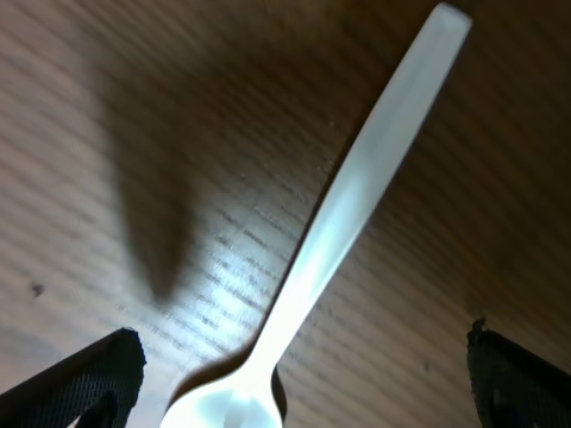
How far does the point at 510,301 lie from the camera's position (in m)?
0.106

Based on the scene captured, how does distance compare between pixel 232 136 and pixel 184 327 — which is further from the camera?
pixel 184 327

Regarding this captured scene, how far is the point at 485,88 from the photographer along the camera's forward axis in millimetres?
85

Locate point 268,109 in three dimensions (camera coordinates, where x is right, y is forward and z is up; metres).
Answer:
(-0.004, 0.088, 0.024)

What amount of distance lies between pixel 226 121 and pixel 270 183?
1.8 centimetres

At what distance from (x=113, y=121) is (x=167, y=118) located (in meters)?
0.013

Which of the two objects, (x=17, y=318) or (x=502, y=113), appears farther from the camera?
(x=17, y=318)

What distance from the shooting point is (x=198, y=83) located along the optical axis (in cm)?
8.7

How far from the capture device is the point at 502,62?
83mm

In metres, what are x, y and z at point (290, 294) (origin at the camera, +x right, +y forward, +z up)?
(0.002, 0.106, -0.022)

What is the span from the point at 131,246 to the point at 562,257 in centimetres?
11.5

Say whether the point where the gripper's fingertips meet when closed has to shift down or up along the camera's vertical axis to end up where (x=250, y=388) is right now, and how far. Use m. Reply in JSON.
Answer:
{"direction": "down", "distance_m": 0.019}

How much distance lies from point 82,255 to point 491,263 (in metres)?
0.110

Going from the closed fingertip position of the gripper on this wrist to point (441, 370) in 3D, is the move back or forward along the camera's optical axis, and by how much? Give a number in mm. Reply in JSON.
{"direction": "forward", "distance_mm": 21}

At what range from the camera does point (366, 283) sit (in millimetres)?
105

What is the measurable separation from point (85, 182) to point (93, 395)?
0.161 ft

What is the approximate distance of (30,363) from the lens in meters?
0.120

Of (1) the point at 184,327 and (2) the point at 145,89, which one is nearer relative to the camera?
(2) the point at 145,89

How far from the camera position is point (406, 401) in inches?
4.79

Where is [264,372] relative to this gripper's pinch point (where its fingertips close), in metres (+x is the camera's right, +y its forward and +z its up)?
(-0.009, 0.021, -0.014)

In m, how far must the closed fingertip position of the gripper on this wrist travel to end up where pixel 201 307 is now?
0.031

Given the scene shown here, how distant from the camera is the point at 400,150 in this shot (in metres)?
0.090

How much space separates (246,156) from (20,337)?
0.088 m

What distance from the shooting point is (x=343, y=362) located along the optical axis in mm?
116

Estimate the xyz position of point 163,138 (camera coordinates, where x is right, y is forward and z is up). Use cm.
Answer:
(-2.8, 9.2, 1.8)
